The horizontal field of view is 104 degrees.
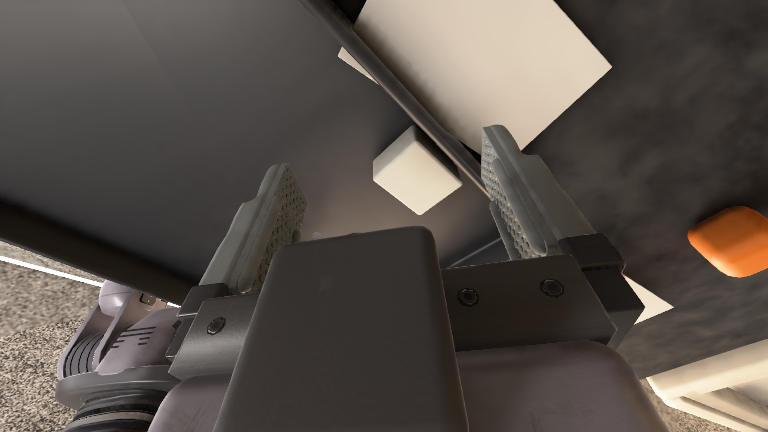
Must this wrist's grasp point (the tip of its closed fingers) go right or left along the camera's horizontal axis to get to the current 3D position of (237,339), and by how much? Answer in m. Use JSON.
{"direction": "left", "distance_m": 0.035}

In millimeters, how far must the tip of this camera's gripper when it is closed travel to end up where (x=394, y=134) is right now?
108

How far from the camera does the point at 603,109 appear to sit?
0.252m

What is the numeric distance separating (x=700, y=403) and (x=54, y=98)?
3.701ft

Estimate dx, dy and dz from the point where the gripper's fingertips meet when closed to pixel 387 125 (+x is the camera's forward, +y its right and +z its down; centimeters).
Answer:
(9.3, 0.2, -5.0)

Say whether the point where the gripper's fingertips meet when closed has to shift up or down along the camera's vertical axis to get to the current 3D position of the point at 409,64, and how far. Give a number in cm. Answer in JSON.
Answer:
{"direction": "up", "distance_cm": 7.8}

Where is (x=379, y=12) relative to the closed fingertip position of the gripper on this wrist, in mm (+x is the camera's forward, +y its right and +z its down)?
(29, -4, -100)

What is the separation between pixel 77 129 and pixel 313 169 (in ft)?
0.618

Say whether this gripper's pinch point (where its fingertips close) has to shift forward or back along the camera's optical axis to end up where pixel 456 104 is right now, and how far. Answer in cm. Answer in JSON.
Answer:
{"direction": "forward", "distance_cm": 6.8}

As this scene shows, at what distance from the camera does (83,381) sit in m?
0.555

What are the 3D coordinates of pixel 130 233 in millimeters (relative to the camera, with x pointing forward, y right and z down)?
(325, -271, 19)

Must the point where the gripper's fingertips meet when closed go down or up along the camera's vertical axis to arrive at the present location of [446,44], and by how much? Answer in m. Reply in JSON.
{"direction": "up", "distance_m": 0.087}

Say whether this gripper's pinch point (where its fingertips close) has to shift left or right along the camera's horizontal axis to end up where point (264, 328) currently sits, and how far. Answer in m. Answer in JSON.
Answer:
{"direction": "left", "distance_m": 0.019}

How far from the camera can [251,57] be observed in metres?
0.213

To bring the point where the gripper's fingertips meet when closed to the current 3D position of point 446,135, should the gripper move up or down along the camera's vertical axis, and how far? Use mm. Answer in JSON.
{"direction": "up", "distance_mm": 37}

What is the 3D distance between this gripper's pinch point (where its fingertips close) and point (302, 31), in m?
0.123

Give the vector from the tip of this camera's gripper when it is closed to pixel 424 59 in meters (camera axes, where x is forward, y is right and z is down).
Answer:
(0.047, 0.026, -0.080)

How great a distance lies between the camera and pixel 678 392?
615 mm

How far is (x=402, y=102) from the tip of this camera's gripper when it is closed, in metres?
0.072

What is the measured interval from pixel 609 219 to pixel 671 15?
0.650 ft
